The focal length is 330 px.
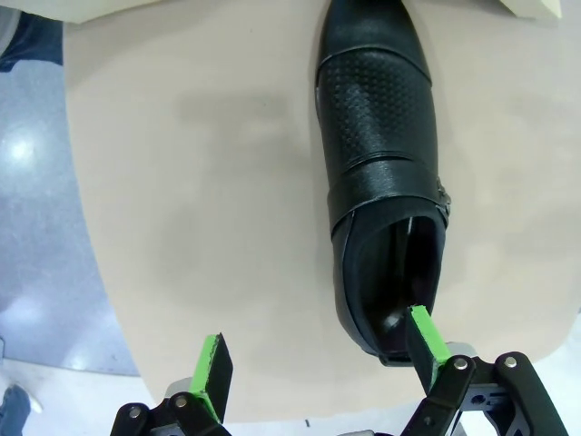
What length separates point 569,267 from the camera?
31.3 centimetres

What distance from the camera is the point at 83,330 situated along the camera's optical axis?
132.3cm

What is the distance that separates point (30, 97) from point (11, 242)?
0.680 metres

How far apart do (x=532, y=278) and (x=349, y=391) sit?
0.829 ft

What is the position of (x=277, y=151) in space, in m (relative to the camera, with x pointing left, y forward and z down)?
(0.015, 0.243, -0.064)

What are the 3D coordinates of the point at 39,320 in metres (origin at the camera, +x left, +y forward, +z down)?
(1.338, 1.299, 0.439)

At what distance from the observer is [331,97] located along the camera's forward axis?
7.59 inches

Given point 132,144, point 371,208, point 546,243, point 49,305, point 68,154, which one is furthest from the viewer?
point 49,305

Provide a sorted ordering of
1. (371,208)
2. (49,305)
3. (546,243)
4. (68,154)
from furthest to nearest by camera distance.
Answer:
(49,305), (68,154), (546,243), (371,208)

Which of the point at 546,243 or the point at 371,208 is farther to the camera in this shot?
the point at 546,243

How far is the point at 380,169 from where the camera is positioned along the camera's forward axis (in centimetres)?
17.4

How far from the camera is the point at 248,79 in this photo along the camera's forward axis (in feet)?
0.722

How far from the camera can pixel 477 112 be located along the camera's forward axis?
0.238 meters

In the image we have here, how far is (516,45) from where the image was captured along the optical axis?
0.214 metres

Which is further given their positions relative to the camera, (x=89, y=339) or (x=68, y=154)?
(x=89, y=339)

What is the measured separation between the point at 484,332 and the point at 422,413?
0.330 metres

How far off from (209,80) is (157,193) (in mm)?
98

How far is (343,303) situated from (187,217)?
0.466 feet

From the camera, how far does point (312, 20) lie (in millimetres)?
205

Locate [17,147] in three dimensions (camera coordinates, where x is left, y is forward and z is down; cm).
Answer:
(115.3, 97.0, -36.4)

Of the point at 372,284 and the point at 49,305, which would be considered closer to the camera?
the point at 372,284

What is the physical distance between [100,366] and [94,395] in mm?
238

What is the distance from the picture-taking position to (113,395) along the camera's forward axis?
144.2cm
